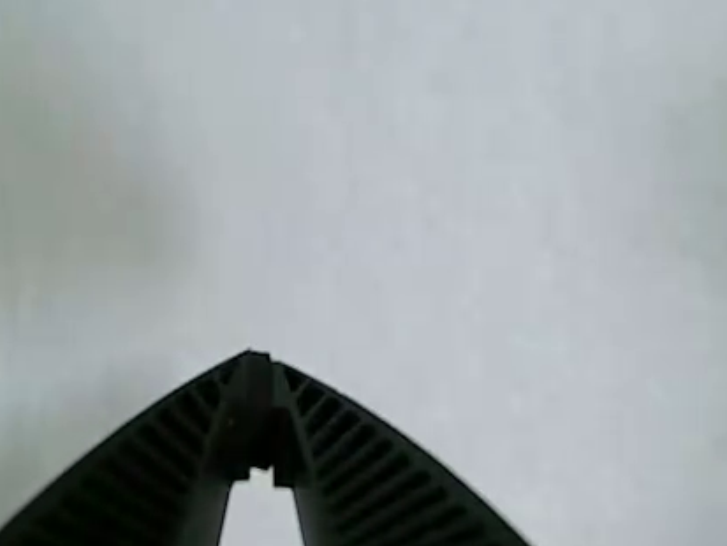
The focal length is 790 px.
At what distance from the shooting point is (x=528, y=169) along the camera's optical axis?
6.09 inches

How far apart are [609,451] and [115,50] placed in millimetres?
126

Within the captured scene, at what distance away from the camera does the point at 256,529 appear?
0.165 m

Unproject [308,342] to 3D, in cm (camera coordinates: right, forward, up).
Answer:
(-1.1, 15.9, -1.4)

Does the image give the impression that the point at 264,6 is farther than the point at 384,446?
Yes

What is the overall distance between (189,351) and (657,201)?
96mm

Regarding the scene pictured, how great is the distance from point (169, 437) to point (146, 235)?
0.195ft

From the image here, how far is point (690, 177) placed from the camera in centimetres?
15.7

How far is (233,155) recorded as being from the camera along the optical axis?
0.151 m

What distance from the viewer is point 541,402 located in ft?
0.537

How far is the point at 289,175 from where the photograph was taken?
5.99 inches

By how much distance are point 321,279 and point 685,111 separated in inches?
2.99

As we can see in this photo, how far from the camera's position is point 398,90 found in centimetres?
15.0

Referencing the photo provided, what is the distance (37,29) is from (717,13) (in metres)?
0.126

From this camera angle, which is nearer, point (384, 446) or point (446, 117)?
point (384, 446)

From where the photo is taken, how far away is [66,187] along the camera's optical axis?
0.497 ft

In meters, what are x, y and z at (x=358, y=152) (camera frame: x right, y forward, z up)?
(-0.001, 0.152, 0.023)

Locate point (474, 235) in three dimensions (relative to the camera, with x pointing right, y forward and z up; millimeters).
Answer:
(22, 156, 7)

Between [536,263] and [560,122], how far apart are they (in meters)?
0.027

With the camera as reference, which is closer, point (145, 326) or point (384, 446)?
point (384, 446)

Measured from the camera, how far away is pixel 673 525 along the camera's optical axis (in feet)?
0.559
